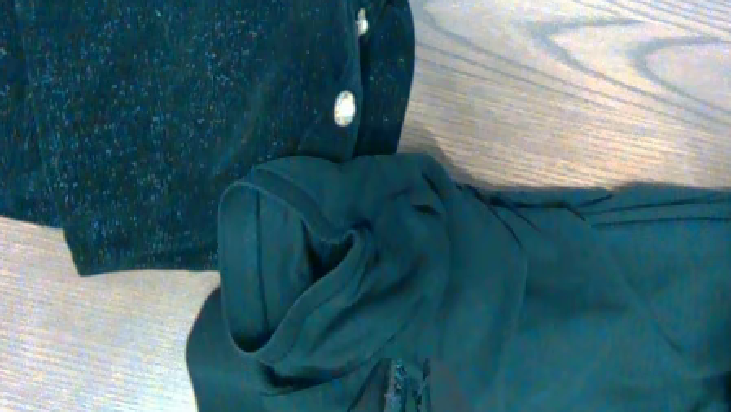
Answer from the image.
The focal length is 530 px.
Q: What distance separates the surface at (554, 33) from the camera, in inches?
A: Approximately 17.8 in.
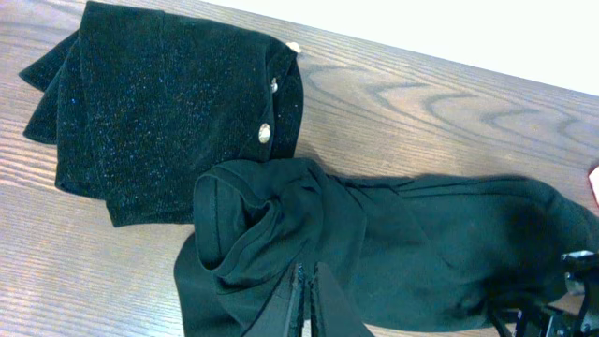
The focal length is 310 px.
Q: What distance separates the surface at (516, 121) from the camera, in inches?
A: Approximately 19.8 in.
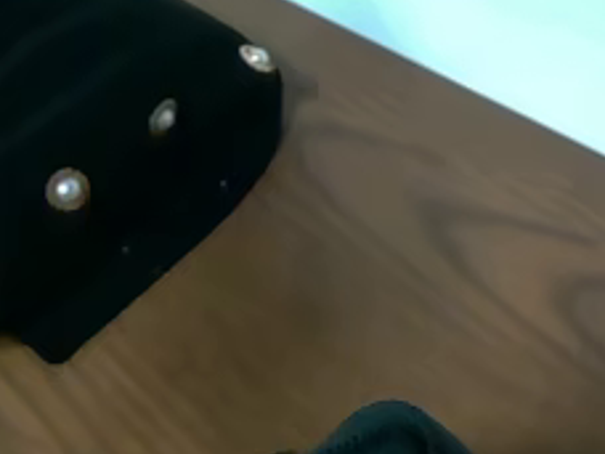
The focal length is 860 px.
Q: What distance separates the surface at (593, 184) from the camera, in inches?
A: Approximately 20.8 in.
